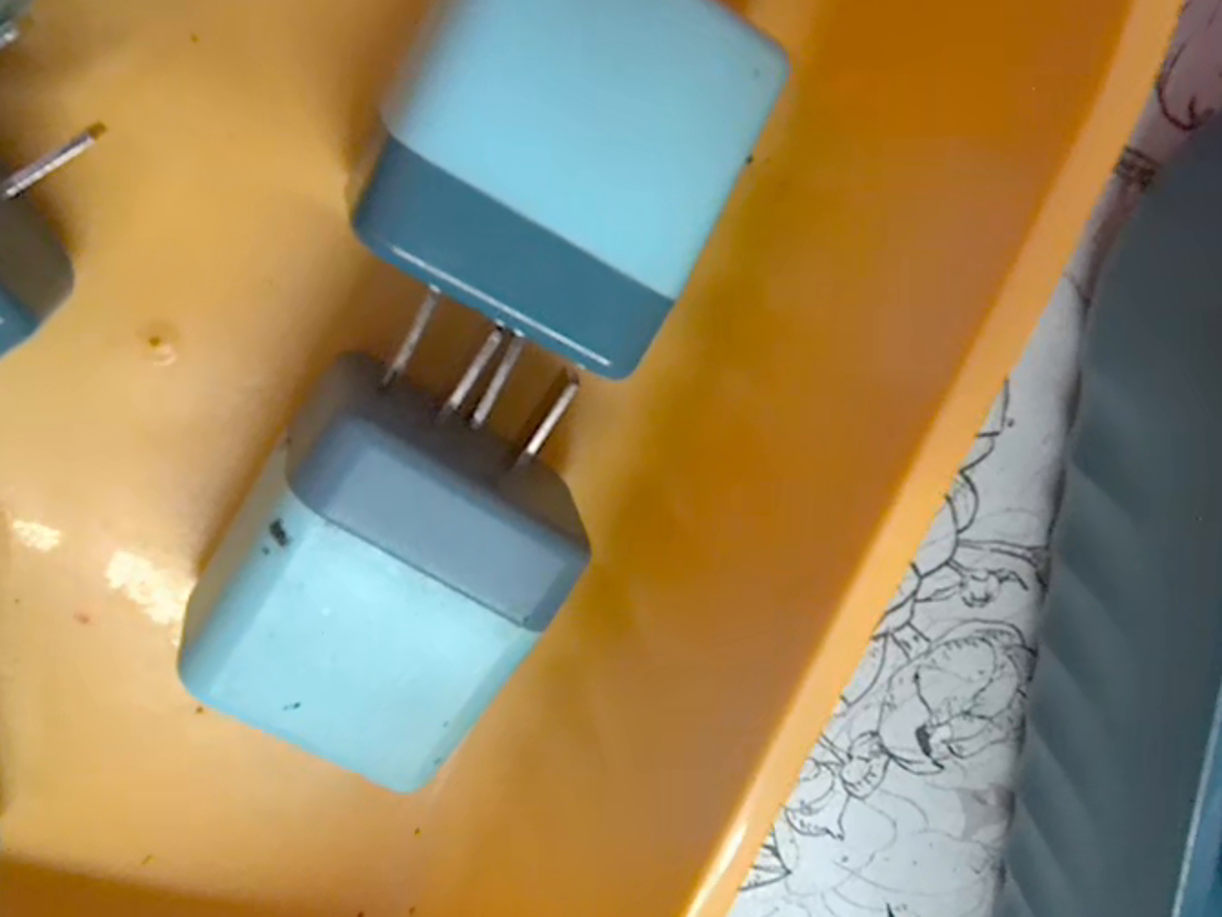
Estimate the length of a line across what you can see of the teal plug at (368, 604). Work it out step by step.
Actual span ≈ 5.1 cm
Edges: (283, 738), (490, 414)
Span in pixels = √((490 - 283)² + (738 - 414)²) = 384 px
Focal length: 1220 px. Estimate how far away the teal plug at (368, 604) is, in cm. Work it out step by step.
Distance = focal length × actual span / span in pixels = 1220 × 5.1 / 384 = 16.2 cm
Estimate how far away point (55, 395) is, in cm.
17.4
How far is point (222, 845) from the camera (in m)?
0.208
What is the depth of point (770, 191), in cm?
17.7
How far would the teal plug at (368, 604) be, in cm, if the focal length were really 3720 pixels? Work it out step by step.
Distance = focal length × actual span / span in pixels = 3720 × 5.1 / 384 = 49.4 cm
